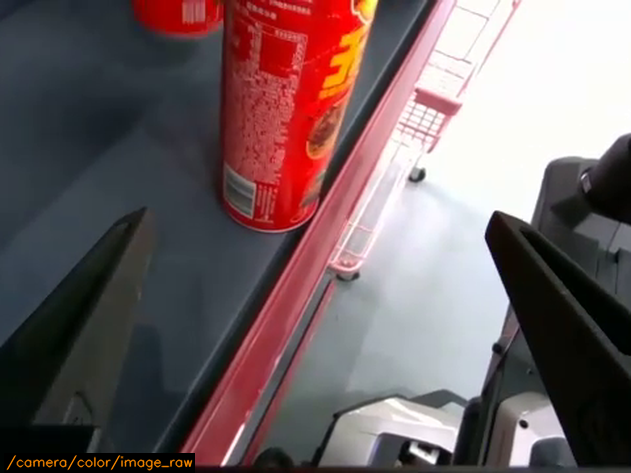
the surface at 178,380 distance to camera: 21.1 centimeters.
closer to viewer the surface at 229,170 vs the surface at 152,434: The surface at 152,434.
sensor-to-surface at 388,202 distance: 145.0 centimeters.
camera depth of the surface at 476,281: 142.1 centimeters.
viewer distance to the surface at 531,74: 192.1 centimeters.
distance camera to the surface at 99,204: 25.7 centimeters.
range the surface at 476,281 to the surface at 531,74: 106.6 centimeters.
